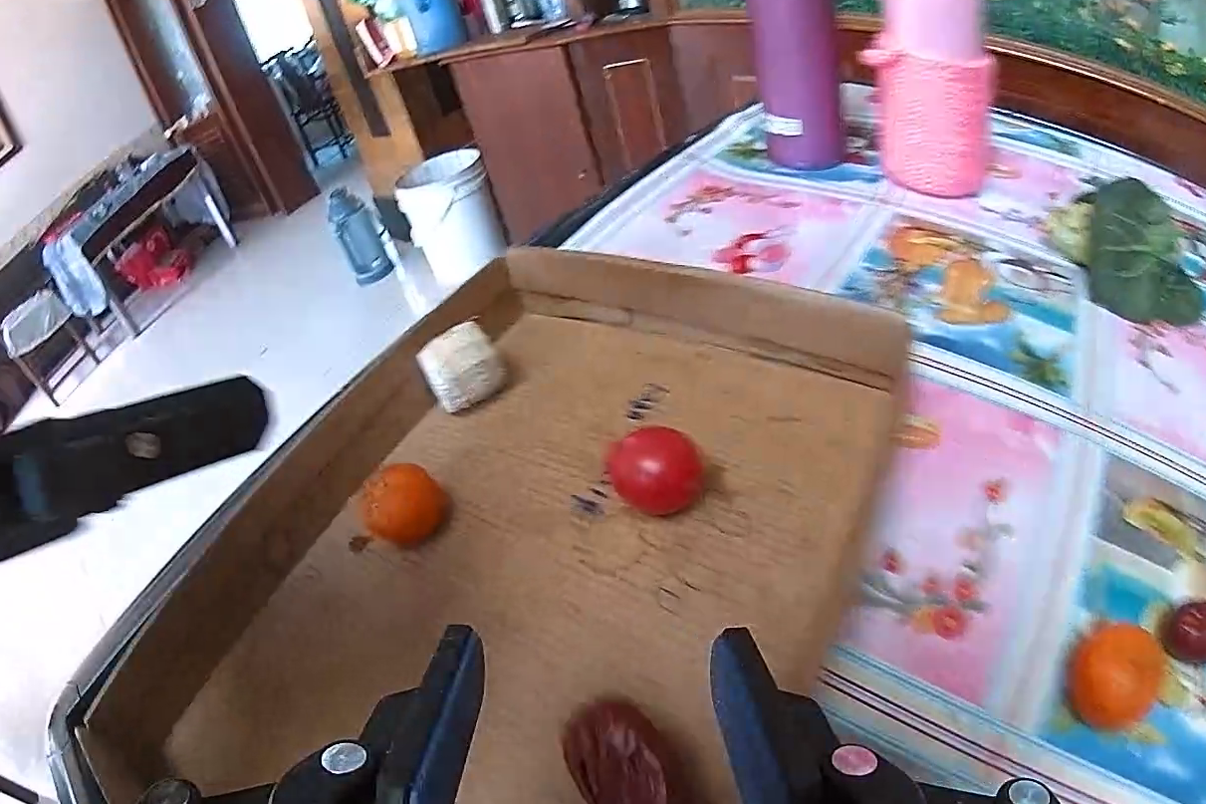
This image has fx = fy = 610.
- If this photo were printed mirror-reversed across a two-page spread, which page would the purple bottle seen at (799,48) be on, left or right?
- left
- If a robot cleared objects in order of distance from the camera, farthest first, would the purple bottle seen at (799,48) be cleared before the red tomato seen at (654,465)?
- yes
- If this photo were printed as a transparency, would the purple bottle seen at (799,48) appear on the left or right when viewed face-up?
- right
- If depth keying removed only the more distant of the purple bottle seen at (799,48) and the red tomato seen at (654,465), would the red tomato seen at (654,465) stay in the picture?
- yes
